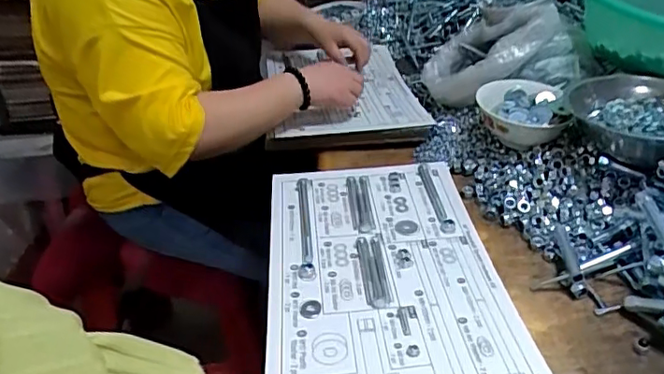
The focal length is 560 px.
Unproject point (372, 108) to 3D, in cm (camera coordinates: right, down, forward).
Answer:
(6.5, -12.3, 88.4)

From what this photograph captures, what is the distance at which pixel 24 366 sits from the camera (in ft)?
0.672

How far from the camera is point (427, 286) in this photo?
0.586 m

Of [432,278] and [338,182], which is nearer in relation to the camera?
[432,278]

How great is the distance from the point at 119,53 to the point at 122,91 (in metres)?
0.045

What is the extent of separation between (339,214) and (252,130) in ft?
0.668

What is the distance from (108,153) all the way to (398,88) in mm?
486

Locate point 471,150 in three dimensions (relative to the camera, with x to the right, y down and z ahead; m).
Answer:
(0.204, -0.054, 0.803)

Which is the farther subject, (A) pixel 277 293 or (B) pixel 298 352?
(A) pixel 277 293

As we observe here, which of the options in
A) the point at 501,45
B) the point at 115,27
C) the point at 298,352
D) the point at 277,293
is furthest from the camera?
the point at 501,45

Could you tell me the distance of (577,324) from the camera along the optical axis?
1.775 feet

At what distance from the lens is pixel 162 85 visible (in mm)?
709

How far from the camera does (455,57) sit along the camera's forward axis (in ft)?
3.293

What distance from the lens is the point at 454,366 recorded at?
0.484 meters

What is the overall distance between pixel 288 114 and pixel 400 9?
55.3 centimetres

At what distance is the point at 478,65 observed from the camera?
82.1 centimetres

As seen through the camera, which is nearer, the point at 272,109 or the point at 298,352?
the point at 298,352

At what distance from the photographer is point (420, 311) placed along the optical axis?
1.832ft

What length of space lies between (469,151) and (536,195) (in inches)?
5.69

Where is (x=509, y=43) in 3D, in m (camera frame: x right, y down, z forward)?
(0.259, -0.210, 0.799)

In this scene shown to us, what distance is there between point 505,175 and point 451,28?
58.5 cm

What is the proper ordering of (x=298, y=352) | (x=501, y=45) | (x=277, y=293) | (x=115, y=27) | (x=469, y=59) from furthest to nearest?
(x=469, y=59) → (x=501, y=45) → (x=115, y=27) → (x=277, y=293) → (x=298, y=352)

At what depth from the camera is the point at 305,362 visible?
509 mm
